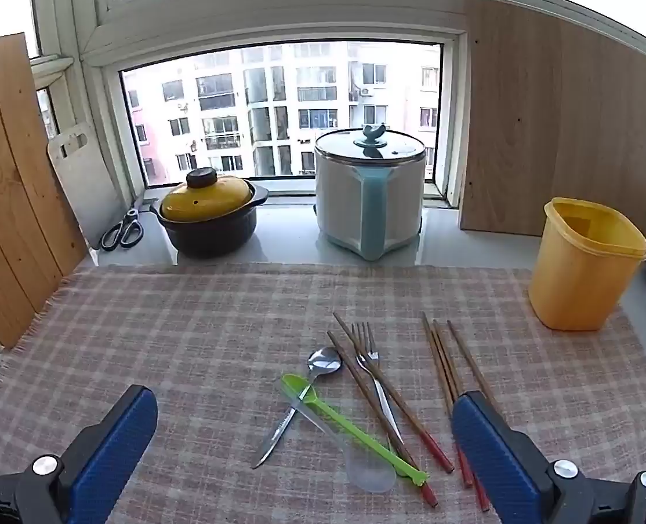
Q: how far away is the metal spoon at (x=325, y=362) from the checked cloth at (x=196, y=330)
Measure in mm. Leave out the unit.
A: 166
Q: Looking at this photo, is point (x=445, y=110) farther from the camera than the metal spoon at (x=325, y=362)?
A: yes
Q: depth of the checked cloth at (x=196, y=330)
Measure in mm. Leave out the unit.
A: 413
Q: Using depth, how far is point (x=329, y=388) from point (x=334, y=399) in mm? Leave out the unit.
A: 15
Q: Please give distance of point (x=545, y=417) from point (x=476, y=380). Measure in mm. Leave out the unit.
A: 91
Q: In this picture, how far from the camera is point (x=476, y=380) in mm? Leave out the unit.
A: 343
